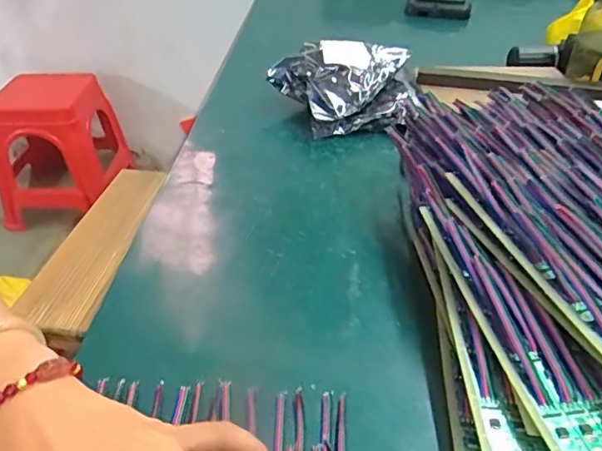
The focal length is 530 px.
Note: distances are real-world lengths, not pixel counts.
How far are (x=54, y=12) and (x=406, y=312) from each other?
151.9 centimetres

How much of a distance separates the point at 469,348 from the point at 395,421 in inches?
2.40

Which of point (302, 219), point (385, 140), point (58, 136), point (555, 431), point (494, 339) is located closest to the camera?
point (555, 431)

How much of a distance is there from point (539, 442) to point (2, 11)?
1.740 m

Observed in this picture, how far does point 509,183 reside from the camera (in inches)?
13.67

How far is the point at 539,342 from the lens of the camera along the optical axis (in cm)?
29.2

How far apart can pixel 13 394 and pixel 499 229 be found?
11.48 inches

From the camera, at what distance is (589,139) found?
0.389 metres

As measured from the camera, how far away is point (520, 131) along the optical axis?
0.405m

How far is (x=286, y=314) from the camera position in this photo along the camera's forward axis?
0.367 metres

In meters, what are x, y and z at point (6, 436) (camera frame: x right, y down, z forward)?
(-0.134, 0.096, 0.234)

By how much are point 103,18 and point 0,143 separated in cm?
45.6

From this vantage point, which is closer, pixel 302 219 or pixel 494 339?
pixel 494 339

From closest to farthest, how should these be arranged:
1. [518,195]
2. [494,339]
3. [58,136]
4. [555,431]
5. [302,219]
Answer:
[555,431] → [494,339] → [518,195] → [302,219] → [58,136]

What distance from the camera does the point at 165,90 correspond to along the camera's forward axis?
1561 mm

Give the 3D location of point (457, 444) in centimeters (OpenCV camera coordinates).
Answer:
(8.6, 12.0, 29.2)

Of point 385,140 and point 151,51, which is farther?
point 151,51

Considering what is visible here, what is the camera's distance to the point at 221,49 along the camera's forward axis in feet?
4.799

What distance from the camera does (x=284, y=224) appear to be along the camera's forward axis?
0.446 metres

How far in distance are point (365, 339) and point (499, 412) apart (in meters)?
0.101

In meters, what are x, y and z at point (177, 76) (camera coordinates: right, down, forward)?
(-0.364, -0.442, 1.538)

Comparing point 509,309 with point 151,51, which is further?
point 151,51

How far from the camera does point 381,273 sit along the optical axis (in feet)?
1.324
